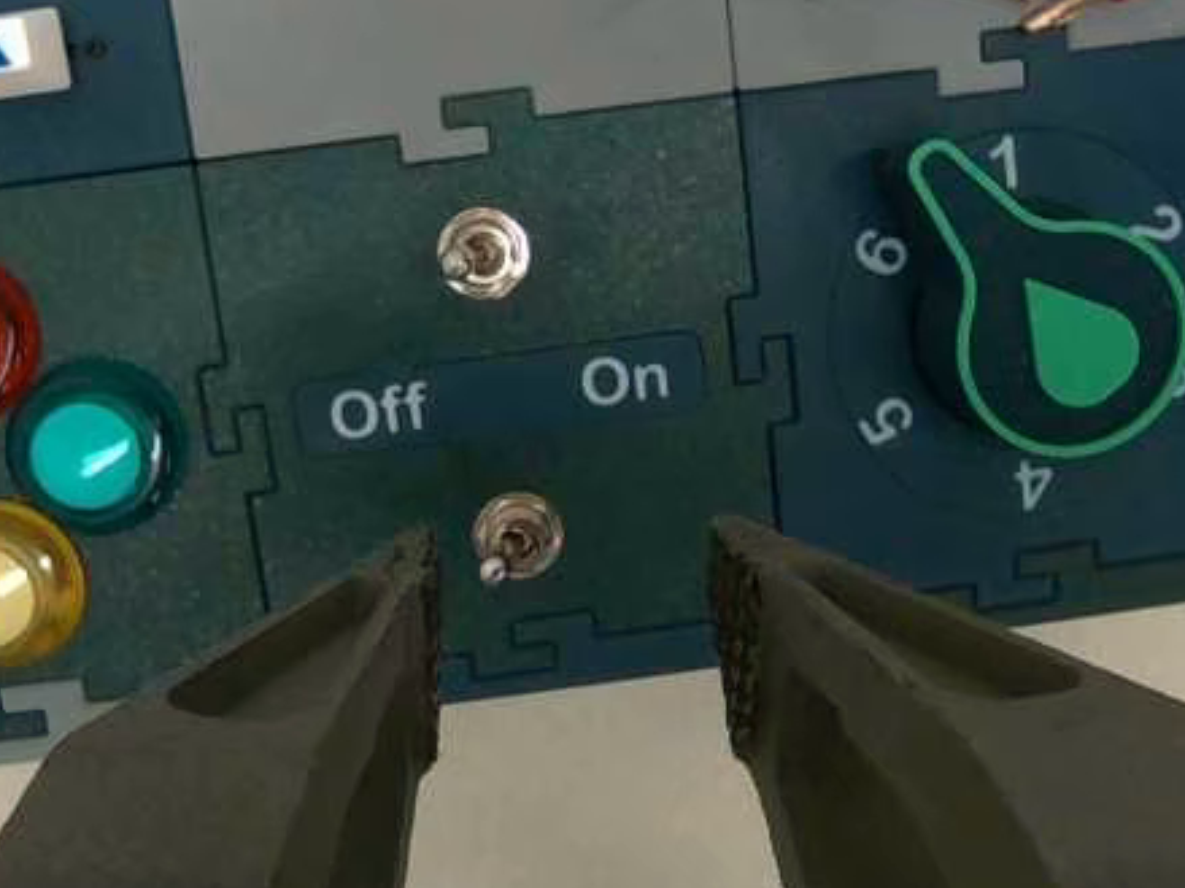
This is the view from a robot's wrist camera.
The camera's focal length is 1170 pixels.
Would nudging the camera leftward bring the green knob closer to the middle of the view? no
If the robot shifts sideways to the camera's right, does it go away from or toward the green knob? toward
